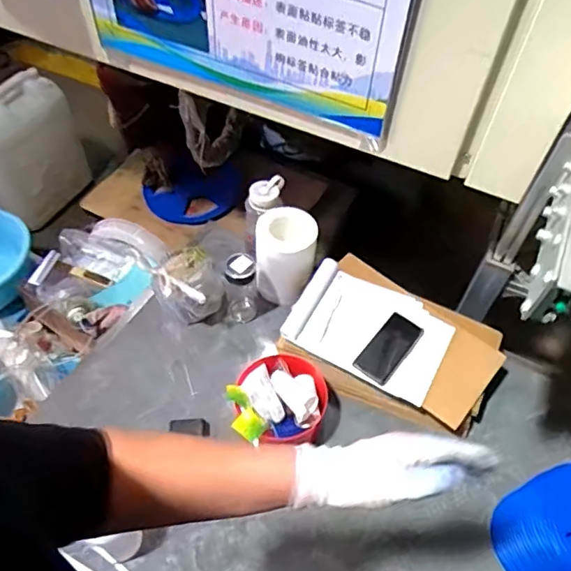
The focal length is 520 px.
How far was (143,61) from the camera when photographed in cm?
109.2

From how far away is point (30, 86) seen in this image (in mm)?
1773

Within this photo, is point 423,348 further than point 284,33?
Yes

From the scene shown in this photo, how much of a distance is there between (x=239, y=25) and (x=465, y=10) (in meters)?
0.374

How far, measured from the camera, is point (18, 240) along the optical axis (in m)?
1.546

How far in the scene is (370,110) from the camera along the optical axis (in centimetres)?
89.7

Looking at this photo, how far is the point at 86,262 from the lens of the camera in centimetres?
150.3

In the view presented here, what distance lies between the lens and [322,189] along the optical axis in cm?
192.6

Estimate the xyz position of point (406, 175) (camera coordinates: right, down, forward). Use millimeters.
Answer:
(409, -370, 1744)

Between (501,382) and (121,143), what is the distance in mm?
1633

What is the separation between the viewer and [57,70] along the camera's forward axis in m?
2.515

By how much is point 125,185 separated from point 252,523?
1262mm

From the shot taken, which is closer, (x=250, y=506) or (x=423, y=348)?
(x=250, y=506)

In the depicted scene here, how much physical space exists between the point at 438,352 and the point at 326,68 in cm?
57.1

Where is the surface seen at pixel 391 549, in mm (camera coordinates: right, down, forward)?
(186, 459, 894)

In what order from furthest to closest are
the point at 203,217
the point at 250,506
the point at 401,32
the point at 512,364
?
the point at 203,217 → the point at 512,364 → the point at 401,32 → the point at 250,506

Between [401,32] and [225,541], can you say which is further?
[225,541]

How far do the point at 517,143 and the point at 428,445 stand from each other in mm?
565

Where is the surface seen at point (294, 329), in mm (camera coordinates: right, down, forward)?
(20, 90, 1056)

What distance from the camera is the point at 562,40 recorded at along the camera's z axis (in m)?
0.682

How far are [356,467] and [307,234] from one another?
69.1 centimetres

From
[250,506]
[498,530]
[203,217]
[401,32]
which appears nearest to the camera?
[250,506]

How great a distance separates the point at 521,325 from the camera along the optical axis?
1559 mm
